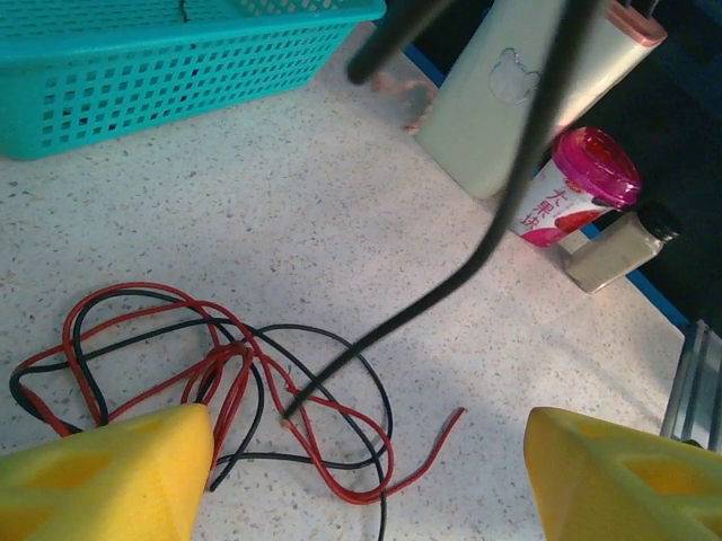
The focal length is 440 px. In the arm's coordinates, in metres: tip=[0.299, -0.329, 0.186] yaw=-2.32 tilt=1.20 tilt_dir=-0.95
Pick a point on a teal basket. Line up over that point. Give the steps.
Teal basket: pixel (169, 68)
Spot straight below the gripper: (210, 535)
Offset right in the picture: about -0.094 m
Offset up in the picture: about 0.239 m
Picture right, in the arm's axes = (cos(yaw), sin(yaw)) = (cos(-2.32), sin(-2.32)) = (-0.681, -0.732)
Picture up, in the arm's axes = (-sin(yaw), cos(yaw)) = (0.732, -0.681)
Move = offset right * picture right + offset up * picture up = -0.094 * (-0.681, -0.732) + 0.239 * (0.732, -0.681) = (0.239, -0.094) m
Target = tip + move = (0.299, -0.329) + (0.239, -0.094) = (0.538, -0.423) m
Distance to move = sqrt(0.239^2 + (-0.094)^2) = 0.257 m
Lined up before moving (within 0.02 m)? 0.257 >= 0.02, so no
